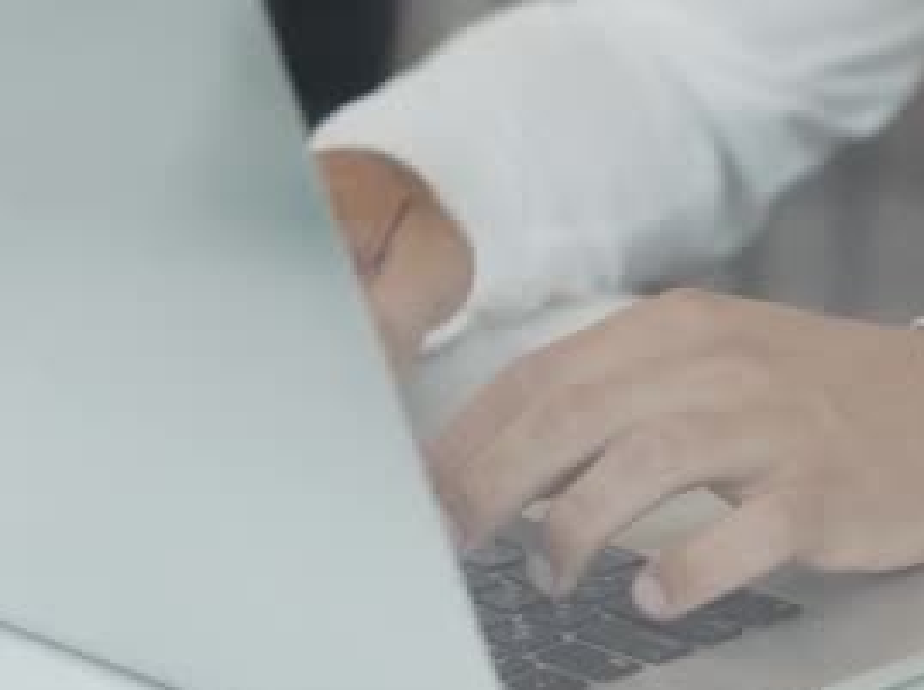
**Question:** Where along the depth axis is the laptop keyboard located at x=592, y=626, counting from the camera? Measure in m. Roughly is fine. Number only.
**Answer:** 1.2

